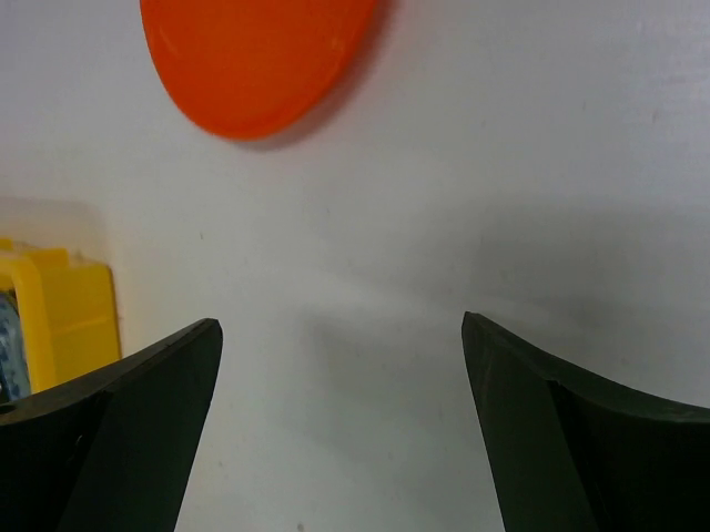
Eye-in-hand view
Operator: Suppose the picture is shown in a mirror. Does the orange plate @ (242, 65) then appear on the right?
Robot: yes
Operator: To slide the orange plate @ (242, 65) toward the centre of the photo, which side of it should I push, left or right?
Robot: left
